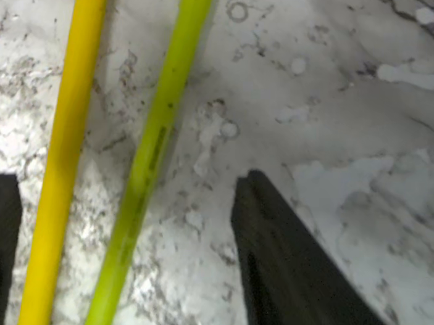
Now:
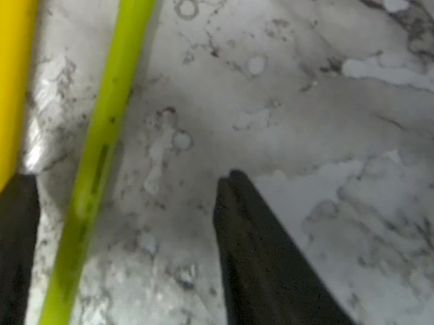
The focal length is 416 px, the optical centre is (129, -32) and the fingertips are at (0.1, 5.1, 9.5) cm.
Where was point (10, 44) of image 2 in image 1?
[82, 37]
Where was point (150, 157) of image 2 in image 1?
[200, 142]
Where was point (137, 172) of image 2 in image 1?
[188, 155]
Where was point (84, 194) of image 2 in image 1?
[143, 170]
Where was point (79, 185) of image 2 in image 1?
[137, 162]
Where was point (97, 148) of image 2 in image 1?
[156, 130]
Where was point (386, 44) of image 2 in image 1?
[417, 53]
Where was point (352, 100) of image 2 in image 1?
[385, 102]
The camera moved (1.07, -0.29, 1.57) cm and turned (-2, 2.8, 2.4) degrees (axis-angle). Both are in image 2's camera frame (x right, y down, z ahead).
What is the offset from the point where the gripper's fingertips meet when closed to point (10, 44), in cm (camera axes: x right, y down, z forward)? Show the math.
In image 1: (82, 37)
Lens distortion: small
Corrected for the turn = (82, 37) rotated by (2, -2.8, -2.4) degrees = (64, 25)
Parallax in x = 64 - 10 = 54 px
Pixels from centre = 64 - 129 = -65 px
Depth = (focal length · move right - pixels from centre · move ahead) / parallax = (416 · 1.07 - (-65) · 1.57) / 54 = (445.12 - (-102.05)) / 54 = 547.17 / 54 = 10.1 cm
Right of the camera = (x - centre x) · depth / focal length = (10 - 129) · 10.1 / 416 = -2.9 cm
Down from the camera = (y - centre y) · depth / focal length = (44 - (-32)) · 10.1 / 416 = 1.8 cm
From the fingertips = (right, down, depth) - fingertips = (-2.9, 1.8, 10.1) - (0.1, 5.1, 9.5) = (-3.0, -3.3, 0.6) cm
Is that point where the fingertips would close? no
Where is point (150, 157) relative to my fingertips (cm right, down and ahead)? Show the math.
In image 1: (200, 142)
Lens distortion: small
Corrected for the turn = (200, 142) rotated by (2, -2.8, -2.4) degrees = (185, 121)
Parallax in y = 121 - 157 = -36 px
Pixels from centre = 121 - (-32) = 153 px
Depth = (focal length · move down - pixels from centre · move ahead) / parallax = (416 · (-0.29) - 153 · 1.57) / (-36) = (-120.64 - 240.21) / (-36) = -360.85 / (-36) = 10.0 cm
Right of the camera ≈ 0.5 cm
Down from the camera ≈ 4.2 cm
From the fingertips = (right, down, depth) - fingertips = (0.5, 4.2, 10.0) - (0.1, 5.1, 9.5) = (0.4, -0.9, 0.5) cm
Is that point where the fingertips would close? maybe
